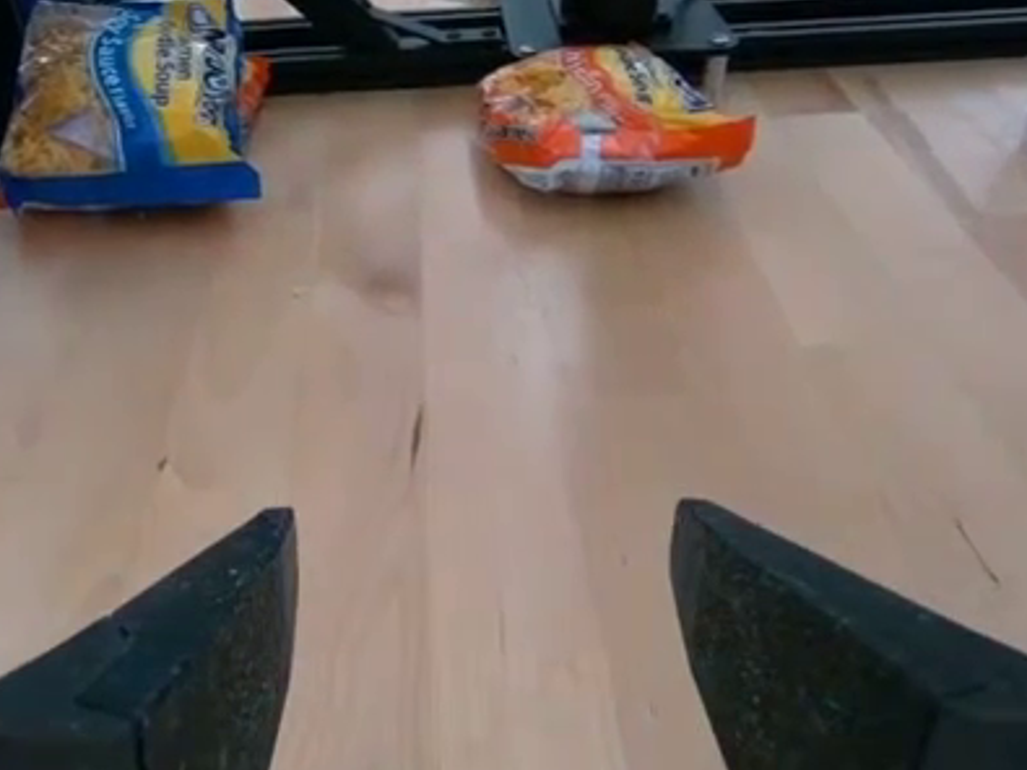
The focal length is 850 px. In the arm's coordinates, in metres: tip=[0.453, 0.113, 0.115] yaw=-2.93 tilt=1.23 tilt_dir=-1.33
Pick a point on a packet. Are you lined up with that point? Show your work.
Packet: at (601, 126)
Spot straight below the gripper: below the image
Gap right in the image: about 0.073 m
Gap up in the image: about 0.293 m
Image right, in the arm's axes = (cos(yaw), sin(yaw)) = (cos(-2.93), sin(-2.93)) = (-0.978, -0.210)
Image up, in the arm's axes = (-sin(yaw), cos(yaw)) = (0.210, -0.978)
Move = gap right * image right + gap up * image up = 0.073 * (-0.978, -0.210) + 0.293 * (0.210, -0.978) = (-0.010, -0.302) m
New position = tip + move = (0.453, 0.113) + (-0.010, -0.302) = (0.443, -0.189) m
Distance to move = sqrt((-0.010)^2 + (-0.302)^2) = 0.302 m
Lined up (within 0.02 m)? 0.302 >= 0.02, so no
